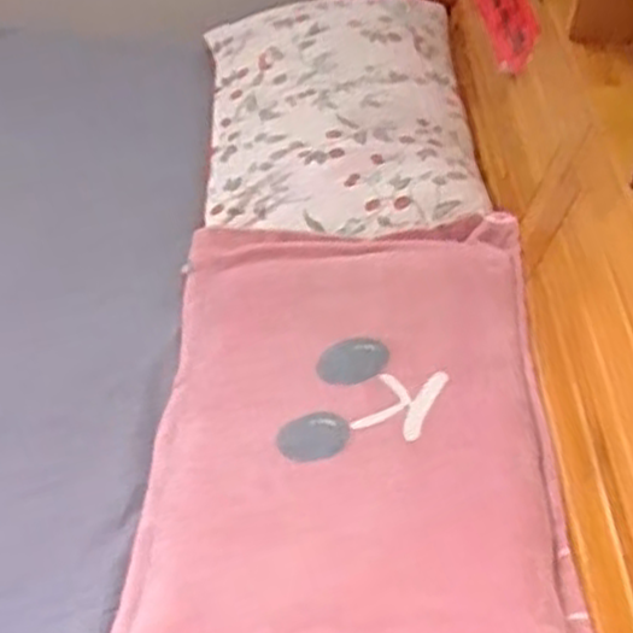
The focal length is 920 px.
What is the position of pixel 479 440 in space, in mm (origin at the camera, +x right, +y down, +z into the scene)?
(178, 136, 993)

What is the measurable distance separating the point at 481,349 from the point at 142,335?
496mm

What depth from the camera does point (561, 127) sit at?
1.18 m

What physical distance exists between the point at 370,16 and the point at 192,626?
46.22 inches

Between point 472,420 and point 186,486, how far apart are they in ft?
1.06

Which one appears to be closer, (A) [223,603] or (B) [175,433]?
(A) [223,603]

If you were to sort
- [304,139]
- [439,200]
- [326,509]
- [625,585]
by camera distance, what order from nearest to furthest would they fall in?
[625,585], [326,509], [439,200], [304,139]

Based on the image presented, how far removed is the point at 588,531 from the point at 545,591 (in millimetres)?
97

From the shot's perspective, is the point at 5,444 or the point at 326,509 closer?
the point at 326,509

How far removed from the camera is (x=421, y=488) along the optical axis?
93.8 centimetres

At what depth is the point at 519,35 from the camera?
1404 millimetres

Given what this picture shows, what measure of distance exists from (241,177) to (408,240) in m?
0.31

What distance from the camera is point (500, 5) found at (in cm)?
160.8

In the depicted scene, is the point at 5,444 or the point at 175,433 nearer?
the point at 175,433

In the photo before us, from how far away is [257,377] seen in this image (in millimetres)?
1070

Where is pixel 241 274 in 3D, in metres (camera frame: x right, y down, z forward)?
(-0.101, -0.055, 1.272)

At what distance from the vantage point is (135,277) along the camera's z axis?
1.39 meters

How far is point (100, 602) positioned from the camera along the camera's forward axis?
3.069 feet

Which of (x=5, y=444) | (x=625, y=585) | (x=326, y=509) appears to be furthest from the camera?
(x=5, y=444)

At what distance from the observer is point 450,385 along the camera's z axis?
1053 millimetres

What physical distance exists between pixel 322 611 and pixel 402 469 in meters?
0.20

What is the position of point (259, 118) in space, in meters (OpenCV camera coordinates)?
(-0.088, -0.309, 1.511)

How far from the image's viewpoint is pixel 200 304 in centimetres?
126.1
